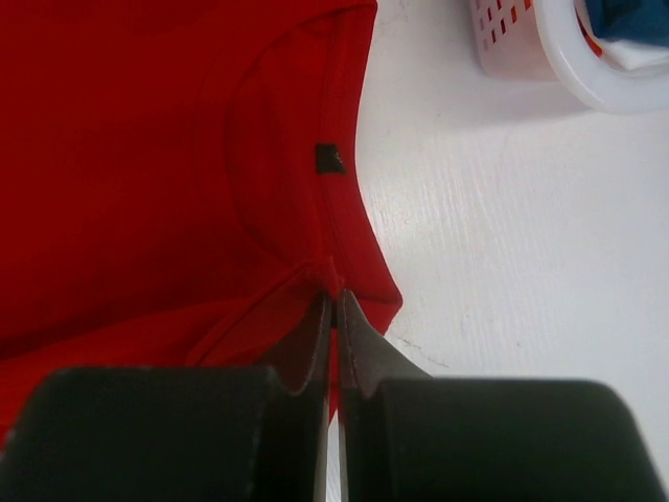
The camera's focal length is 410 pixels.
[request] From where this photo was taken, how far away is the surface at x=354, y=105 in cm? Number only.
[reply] 23.0
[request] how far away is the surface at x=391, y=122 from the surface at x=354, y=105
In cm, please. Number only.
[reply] 2.5
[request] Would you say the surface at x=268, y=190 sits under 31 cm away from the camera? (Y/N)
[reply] Y
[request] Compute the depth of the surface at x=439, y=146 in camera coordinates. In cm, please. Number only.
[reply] 24.5
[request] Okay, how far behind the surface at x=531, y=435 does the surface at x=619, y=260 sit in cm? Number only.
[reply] 24.1
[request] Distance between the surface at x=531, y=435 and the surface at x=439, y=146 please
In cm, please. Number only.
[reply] 23.3
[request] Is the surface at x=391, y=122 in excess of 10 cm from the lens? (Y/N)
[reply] Y
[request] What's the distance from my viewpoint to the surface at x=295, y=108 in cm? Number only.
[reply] 22.7
